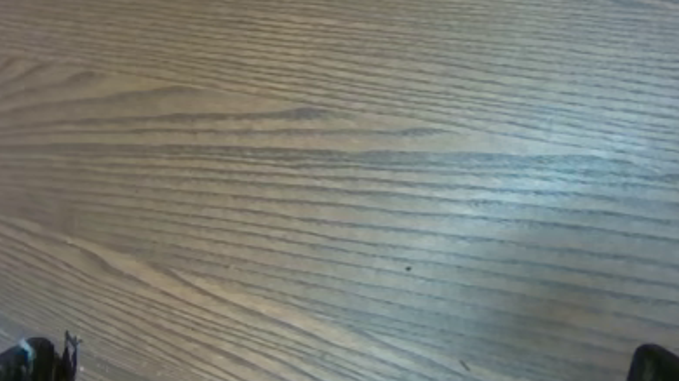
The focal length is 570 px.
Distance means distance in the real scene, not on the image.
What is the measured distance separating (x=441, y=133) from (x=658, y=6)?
12.7cm

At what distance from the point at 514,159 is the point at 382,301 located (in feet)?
0.353

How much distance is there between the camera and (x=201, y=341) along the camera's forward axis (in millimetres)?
363

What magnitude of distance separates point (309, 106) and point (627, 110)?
0.177 metres

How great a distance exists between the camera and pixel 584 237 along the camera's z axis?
0.284 meters

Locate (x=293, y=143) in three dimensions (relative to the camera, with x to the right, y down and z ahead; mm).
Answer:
(-28, -29, 348)

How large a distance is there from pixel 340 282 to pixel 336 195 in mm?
51

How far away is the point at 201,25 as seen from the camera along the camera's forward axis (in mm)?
379

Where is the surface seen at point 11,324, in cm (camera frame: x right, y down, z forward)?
(-24.1, 9.8, 42.4)

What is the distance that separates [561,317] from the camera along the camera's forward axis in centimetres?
28.6

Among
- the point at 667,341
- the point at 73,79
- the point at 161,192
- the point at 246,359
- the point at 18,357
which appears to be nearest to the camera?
the point at 18,357

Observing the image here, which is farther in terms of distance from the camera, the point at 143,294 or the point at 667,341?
the point at 143,294

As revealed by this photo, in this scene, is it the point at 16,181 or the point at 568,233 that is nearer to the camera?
the point at 568,233

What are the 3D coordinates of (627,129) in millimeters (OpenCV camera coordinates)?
(145, -31, 279)

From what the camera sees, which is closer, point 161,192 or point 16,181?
point 161,192

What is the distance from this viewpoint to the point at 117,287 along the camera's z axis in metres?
0.391

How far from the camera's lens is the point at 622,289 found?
0.276 m

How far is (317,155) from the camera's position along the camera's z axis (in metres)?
0.341

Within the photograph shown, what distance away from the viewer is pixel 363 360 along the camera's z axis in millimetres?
324

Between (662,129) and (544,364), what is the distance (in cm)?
13.2

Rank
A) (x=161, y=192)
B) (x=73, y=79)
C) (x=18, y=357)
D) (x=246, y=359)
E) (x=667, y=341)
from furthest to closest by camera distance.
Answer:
(x=73, y=79)
(x=161, y=192)
(x=246, y=359)
(x=667, y=341)
(x=18, y=357)

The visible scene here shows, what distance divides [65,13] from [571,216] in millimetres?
385

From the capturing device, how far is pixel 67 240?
41.0 cm
